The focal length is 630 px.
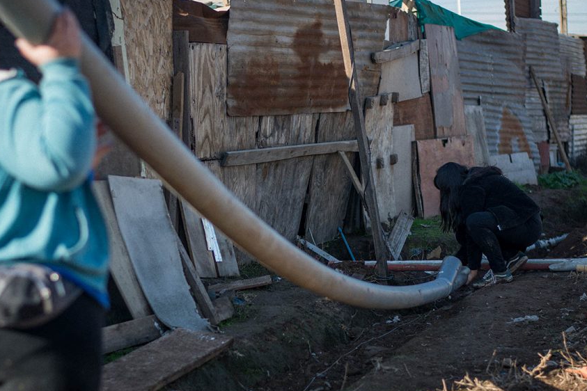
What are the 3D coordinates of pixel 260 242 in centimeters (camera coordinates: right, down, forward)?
(-14, 20, 264)

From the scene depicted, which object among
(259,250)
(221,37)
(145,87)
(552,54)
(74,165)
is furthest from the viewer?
(552,54)

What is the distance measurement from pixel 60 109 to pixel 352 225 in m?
7.60

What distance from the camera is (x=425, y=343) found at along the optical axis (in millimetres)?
4846

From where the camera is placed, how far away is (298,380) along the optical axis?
15.2 feet

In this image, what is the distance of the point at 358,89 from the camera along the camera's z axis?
253 inches

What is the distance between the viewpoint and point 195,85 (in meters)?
6.44

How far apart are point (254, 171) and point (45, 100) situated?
5.80 metres

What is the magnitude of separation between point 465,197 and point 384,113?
290cm

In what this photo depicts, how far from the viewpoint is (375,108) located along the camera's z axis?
9.04m

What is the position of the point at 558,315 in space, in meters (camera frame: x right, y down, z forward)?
(2.18, 0.99, 5.23)

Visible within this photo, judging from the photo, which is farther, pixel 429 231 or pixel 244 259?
pixel 429 231

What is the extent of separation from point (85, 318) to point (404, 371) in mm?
2868

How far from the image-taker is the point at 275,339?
196 inches

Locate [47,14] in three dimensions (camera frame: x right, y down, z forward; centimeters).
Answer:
(-65, -47, 166)

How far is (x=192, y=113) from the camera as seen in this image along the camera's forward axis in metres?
6.42

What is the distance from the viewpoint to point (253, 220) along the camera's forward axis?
2.57 meters

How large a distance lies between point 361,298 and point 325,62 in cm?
495

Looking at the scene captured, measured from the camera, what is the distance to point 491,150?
12436 mm

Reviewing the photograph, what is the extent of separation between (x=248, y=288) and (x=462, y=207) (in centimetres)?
246

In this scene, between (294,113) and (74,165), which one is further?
(294,113)

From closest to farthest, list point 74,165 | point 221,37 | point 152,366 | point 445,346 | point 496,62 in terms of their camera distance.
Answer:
point 74,165 → point 152,366 → point 445,346 → point 221,37 → point 496,62

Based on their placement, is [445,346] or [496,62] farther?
[496,62]
